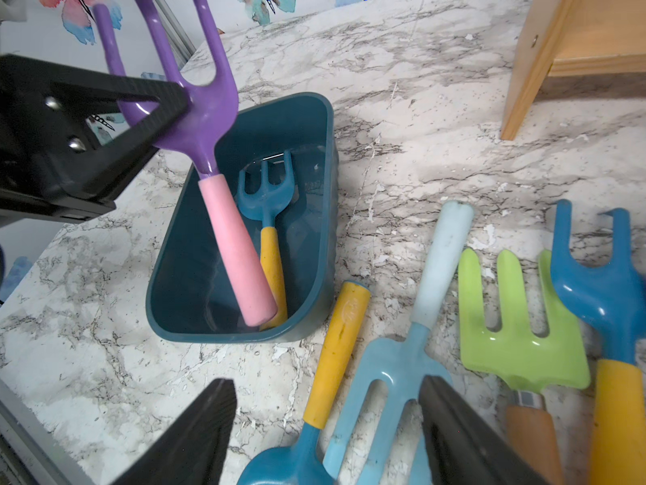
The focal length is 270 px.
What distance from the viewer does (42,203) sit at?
12.2 centimetres

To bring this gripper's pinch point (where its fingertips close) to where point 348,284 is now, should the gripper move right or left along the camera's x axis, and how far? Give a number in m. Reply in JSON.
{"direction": "right", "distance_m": 0.022}

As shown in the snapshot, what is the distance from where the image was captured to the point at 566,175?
231mm

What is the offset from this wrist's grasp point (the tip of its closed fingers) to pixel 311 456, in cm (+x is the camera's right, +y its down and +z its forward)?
(-0.7, 8.3, 8.7)

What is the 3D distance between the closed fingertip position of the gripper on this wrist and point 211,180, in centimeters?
13.4

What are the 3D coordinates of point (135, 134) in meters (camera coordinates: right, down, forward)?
(-0.096, -0.051, 0.136)

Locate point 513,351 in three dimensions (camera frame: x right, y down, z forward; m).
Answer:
(0.127, 0.068, 0.183)

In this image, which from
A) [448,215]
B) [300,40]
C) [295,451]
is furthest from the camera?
[300,40]

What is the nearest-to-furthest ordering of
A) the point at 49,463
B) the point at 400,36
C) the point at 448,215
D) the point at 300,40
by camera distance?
the point at 448,215 → the point at 49,463 → the point at 400,36 → the point at 300,40

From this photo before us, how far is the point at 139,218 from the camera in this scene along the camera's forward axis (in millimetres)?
404

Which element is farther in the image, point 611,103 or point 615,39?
point 611,103

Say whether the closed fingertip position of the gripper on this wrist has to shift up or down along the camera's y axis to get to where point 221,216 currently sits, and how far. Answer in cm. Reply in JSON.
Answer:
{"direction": "up", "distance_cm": 6.6}

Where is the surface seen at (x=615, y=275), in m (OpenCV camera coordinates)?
(0.184, 0.019, 0.173)

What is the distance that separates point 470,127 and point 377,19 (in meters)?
0.274

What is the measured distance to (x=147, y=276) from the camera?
342 mm

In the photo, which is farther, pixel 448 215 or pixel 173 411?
pixel 173 411

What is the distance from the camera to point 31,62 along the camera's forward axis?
11.7 cm

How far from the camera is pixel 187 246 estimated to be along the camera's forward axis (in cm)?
27.3

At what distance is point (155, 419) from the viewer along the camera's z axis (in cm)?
25.2

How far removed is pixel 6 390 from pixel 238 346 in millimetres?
335

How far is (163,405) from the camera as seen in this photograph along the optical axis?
255mm

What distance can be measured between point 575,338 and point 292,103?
300 mm

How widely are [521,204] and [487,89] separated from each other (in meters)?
0.143

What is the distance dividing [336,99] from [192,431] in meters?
0.384

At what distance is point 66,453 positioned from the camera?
26.8 centimetres

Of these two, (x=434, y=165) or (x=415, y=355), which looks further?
(x=434, y=165)

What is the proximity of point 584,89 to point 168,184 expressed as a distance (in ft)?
1.689
